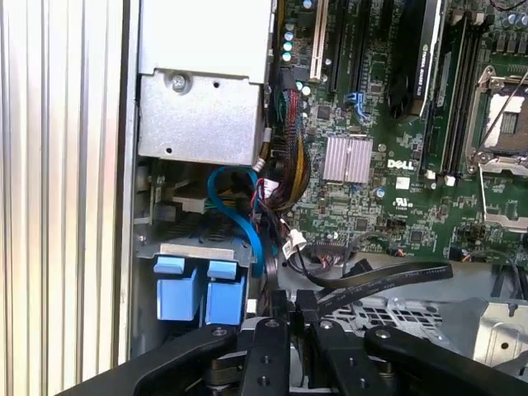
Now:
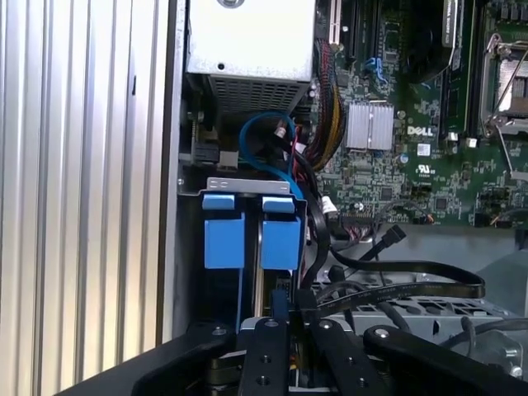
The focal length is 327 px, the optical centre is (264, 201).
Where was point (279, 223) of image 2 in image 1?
[223, 285]
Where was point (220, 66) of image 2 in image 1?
[168, 150]
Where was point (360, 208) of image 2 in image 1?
[334, 237]
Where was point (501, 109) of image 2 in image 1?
[486, 145]
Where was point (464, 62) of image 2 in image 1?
[447, 101]
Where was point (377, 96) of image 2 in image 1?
[358, 129]
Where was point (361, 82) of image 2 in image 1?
[343, 114]
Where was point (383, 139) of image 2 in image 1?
[360, 173]
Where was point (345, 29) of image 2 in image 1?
[328, 62]
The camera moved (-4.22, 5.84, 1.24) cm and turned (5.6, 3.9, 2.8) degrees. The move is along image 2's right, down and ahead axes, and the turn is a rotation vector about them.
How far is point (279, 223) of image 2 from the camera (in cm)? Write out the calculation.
In image 1: (223, 285)
Lens distortion: small
Without the rotation = (223, 285) rotated by (-5.6, -3.9, -2.8) degrees = (204, 324)
Shift in y = 324 - 223 = 101 px
Pixels from centre = 324 - 201 = 123 px
Depth = (focal length * move down - pixels from centre * move ahead) / shift = (327 * 5.84 - 123 * 1.24) / 101 = (1909.68 - 152.52) / 101 = 1757.16 / 101 = 17.4 cm
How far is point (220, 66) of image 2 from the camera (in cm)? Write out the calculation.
In image 1: (168, 150)
Lens distortion: small
Without the rotation = (168, 150) rotated by (-5.6, -3.9, -2.8) degrees = (143, 187)
Shift in y = 187 - 66 = 121 px
Pixels from centre = 187 - 201 = -14 px
Depth = (focal length * move down - pixels from centre * move ahead) / shift = (327 * 5.84 - (-14) * 1.24) / 121 = (1909.68 - (-17.36)) / 121 = 1927.04 / 121 = 15.9 cm
